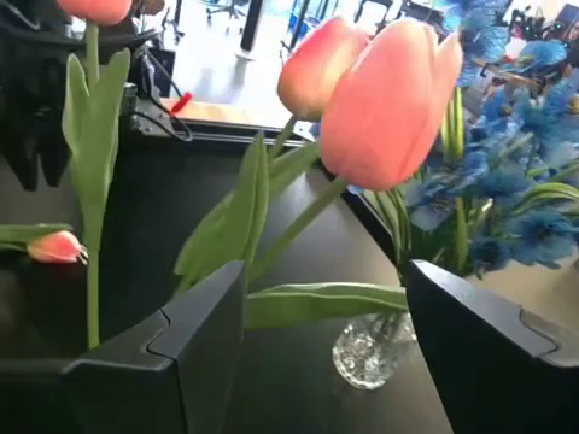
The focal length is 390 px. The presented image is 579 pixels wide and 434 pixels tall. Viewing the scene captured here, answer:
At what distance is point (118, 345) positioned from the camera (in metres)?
0.063

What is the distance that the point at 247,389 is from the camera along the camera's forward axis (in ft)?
1.179

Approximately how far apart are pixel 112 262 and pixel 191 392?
402 millimetres

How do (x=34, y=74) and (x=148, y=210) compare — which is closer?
(x=34, y=74)

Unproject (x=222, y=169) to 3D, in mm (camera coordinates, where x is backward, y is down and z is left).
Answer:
(-636, -77, 108)

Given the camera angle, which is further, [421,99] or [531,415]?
[421,99]

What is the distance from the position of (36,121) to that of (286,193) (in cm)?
36.0

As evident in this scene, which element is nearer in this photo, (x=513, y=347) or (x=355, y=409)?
(x=513, y=347)

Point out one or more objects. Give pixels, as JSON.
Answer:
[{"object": "leaf", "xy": [320, 300]}]

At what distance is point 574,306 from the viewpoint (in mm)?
2129

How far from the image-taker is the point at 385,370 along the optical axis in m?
0.378

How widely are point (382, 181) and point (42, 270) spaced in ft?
1.275

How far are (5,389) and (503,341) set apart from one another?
2.66 inches

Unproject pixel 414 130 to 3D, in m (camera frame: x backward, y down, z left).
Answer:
(-0.120, -0.027, -0.039)

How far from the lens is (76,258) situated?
414 millimetres

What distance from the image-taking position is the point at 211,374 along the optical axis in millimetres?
75

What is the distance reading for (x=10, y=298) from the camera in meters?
0.359

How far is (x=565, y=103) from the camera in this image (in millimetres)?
185
